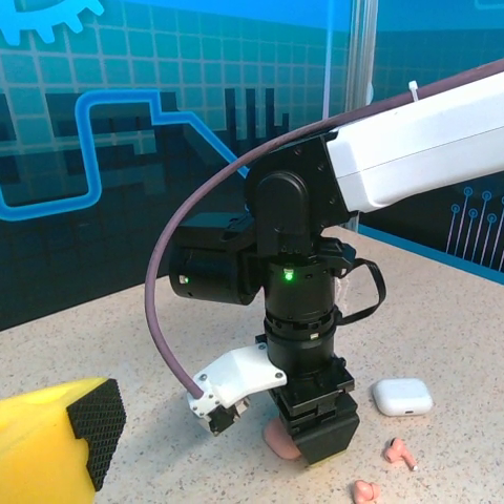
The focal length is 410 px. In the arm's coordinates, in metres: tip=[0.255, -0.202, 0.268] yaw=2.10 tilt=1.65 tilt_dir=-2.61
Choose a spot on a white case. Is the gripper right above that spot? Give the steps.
White case: at (402, 395)
Going straight down, the gripper lands: below the image
Gap right in the image: about 0.098 m
Gap up in the image: about 0.267 m
Image right, in the arm's axes = (cos(yaw), sin(yaw)) = (cos(2.10), sin(2.10)) = (-0.505, 0.863)
Image up, in the arm's axes = (-sin(yaw), cos(yaw)) = (-0.863, -0.505)
Move = gap right * image right + gap up * image up = 0.098 * (-0.505, 0.863) + 0.267 * (-0.863, -0.505) = (-0.280, -0.050) m
Goal = tip + move = (0.255, -0.202) + (-0.280, -0.050) = (-0.025, -0.252) m
Distance to move = sqrt((-0.280)^2 + (-0.050)^2) = 0.284 m
Lined up (within 0.02 m)? 0.284 >= 0.02, so no
